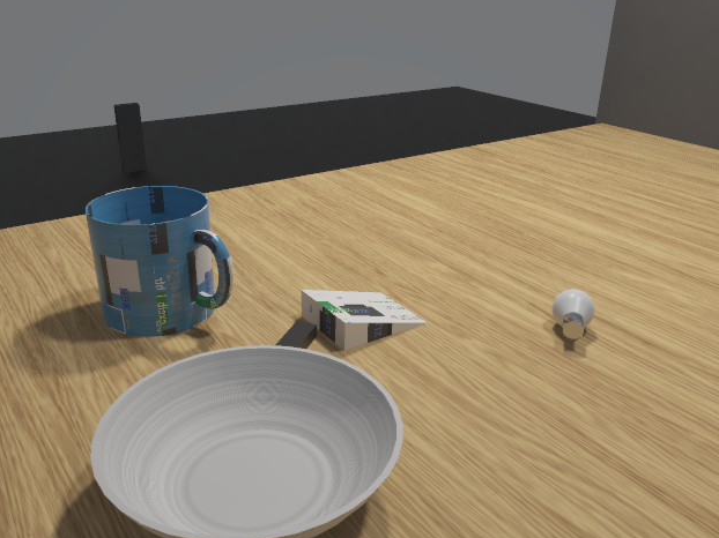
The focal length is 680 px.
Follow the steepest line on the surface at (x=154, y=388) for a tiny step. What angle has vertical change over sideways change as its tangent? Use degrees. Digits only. 63
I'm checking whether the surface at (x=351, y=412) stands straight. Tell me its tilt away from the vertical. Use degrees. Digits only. 41
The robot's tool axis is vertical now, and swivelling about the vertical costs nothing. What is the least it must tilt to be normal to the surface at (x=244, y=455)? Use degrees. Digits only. 0
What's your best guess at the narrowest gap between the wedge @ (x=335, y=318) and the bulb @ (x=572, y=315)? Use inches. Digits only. 3.5
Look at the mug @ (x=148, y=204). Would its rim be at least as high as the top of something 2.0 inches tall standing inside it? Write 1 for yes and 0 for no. 1
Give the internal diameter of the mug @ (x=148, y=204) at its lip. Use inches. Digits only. 3.1
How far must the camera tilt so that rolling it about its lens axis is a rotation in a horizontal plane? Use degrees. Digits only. 65
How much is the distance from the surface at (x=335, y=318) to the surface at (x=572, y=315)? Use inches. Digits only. 6.3
